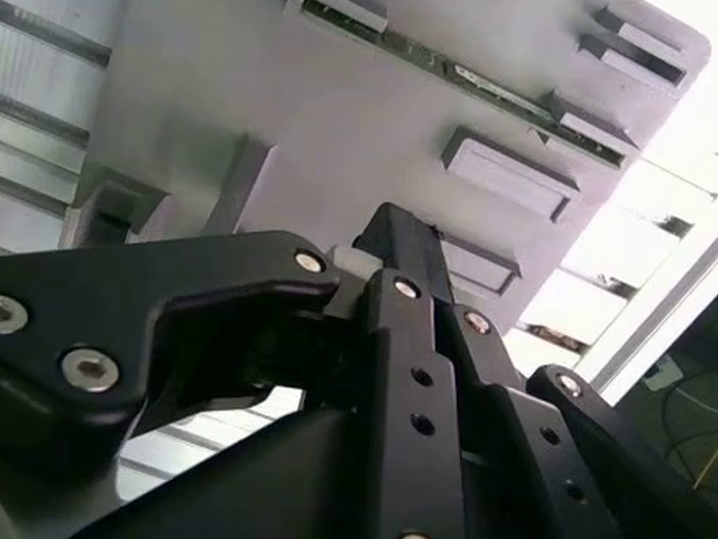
I want to know how far the surface at <58, 273> is from the camera. 84 mm from the camera.
Would you say the surface at <56, 497> sits under 100 mm away from the camera? Reply YES or NO. YES.
I'm trying to figure out if the surface at <326, 451> or the surface at <301, 105> is closer to the camera. Which? The surface at <326, 451> is nearer the lens.
how far is it the surface at <58, 273> to the surface at <53, 268> Somewhere around 1 mm.
Say which is more distant from the camera: the surface at <559, 301> or the surface at <403, 490>. Looks like the surface at <559, 301>.
distance from camera to the surface at <53, 268>? 84 mm or so.
